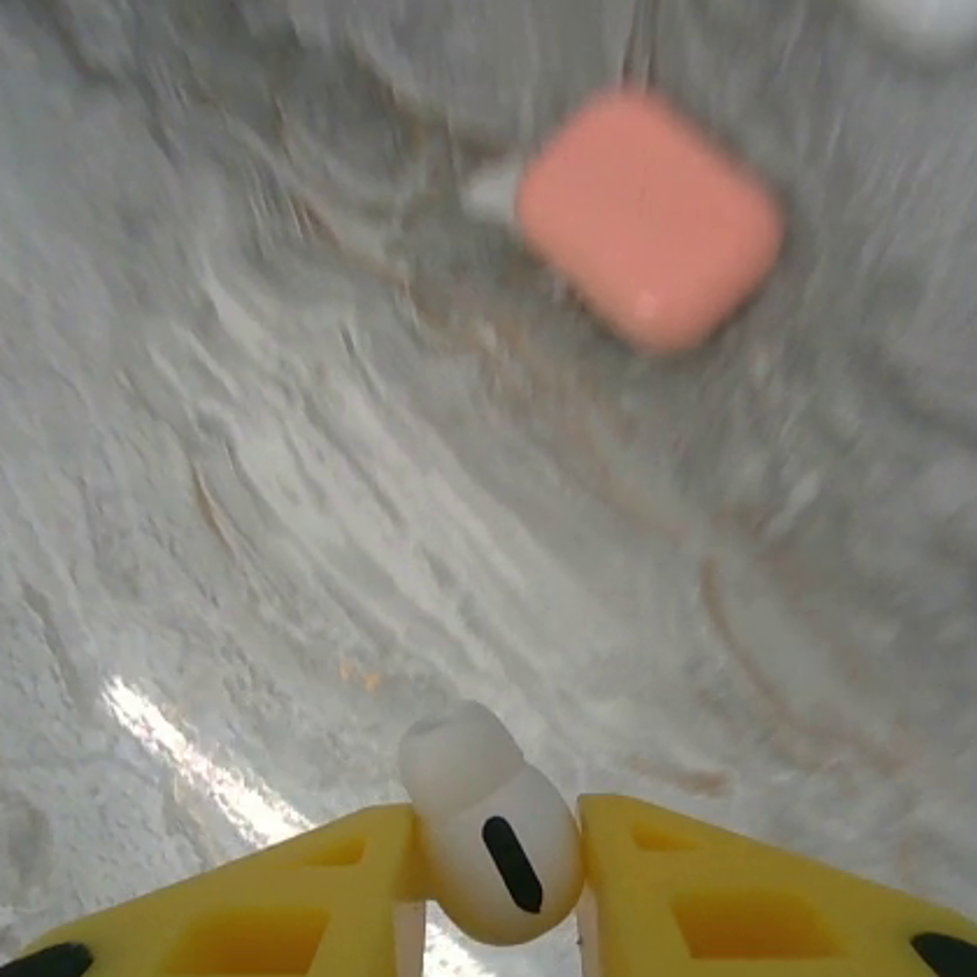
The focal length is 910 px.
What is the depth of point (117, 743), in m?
0.238
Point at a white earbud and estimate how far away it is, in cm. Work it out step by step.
Position in the image: (498, 833)
Opposite edges: (463, 703), (526, 941)
Size in pixels = sqrt((526 - 463)^2 + (941 - 703)^2) = 246 px
True size: about 2.3 cm
Distance from the camera = focal length * true size / size in pixels = 910 * 2.3 / 246 = 8.5 cm
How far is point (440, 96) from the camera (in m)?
0.238
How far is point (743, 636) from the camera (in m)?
0.208
